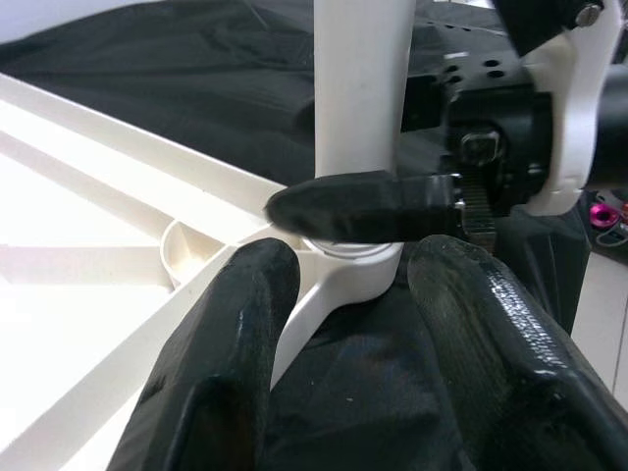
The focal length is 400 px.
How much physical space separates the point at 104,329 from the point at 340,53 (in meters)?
0.171

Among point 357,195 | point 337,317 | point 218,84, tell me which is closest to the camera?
point 357,195

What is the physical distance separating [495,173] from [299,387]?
0.415ft

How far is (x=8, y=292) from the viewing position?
0.218 meters

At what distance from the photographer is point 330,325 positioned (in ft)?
0.707

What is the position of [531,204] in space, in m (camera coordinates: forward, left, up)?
(0.152, -0.080, 0.011)

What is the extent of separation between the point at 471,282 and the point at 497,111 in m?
0.091

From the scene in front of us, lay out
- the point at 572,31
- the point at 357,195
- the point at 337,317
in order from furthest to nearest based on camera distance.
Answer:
the point at 337,317
the point at 357,195
the point at 572,31

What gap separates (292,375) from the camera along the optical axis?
0.631 feet

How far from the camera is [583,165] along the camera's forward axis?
0.442 feet

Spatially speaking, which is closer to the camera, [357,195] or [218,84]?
[357,195]

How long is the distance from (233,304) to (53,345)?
17.4 cm

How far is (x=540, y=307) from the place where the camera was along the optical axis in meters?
0.066

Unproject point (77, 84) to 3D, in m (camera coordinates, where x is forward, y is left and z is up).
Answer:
(0.399, 0.244, 0.150)

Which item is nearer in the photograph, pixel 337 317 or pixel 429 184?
pixel 429 184

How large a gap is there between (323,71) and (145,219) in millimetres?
147

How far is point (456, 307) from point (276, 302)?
0.036 metres

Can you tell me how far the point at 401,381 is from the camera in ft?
0.636

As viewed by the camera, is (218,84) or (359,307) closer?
(359,307)

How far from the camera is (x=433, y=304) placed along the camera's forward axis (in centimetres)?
8.7

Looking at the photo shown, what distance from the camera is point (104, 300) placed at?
0.213 meters

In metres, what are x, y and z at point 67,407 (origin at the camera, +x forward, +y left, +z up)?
(0.136, 0.087, -0.059)

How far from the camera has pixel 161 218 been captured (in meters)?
0.233
